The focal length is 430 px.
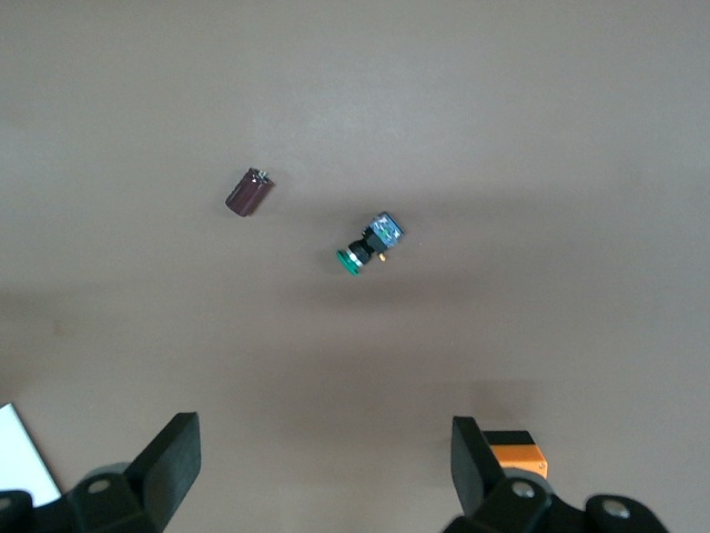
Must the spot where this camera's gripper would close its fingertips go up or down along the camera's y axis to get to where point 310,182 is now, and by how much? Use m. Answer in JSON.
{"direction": "up", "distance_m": 0.161}

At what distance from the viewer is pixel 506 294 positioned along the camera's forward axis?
53.0 cm

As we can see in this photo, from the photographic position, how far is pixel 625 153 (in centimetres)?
48.5

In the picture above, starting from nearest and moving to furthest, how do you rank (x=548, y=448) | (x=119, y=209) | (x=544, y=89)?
(x=544, y=89)
(x=119, y=209)
(x=548, y=448)

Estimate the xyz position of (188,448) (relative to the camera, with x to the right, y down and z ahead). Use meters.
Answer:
(-0.056, 0.059, 0.141)

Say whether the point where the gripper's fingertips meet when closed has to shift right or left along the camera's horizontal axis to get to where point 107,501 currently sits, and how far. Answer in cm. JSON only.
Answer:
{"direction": "left", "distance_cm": 4.9}

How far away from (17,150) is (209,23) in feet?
0.919

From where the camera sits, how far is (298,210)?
1.691ft

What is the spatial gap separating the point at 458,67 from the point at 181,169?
34.0 centimetres

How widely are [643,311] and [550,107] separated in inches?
10.90

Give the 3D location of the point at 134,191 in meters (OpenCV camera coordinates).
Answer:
(-0.271, -0.093, 0.518)

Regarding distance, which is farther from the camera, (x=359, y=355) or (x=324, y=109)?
(x=359, y=355)

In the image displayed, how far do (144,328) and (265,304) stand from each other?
0.166 m

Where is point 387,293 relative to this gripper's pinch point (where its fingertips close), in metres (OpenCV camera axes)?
(0.048, -0.028, 0.372)

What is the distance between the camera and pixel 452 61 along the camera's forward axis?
469mm

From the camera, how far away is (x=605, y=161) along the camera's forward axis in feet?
1.601

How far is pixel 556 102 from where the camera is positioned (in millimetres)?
475

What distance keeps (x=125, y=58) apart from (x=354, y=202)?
0.305 metres

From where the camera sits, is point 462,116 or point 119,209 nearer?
point 462,116

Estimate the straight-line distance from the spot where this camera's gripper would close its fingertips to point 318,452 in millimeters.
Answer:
475

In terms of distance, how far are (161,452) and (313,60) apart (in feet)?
1.485

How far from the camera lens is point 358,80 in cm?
47.8

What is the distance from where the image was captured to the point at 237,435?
1.947ft

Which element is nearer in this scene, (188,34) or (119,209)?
(188,34)

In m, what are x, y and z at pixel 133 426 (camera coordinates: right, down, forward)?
(-0.314, 0.222, 0.597)

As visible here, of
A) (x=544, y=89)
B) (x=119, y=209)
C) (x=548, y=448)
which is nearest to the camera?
(x=544, y=89)

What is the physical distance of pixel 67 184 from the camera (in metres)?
0.519
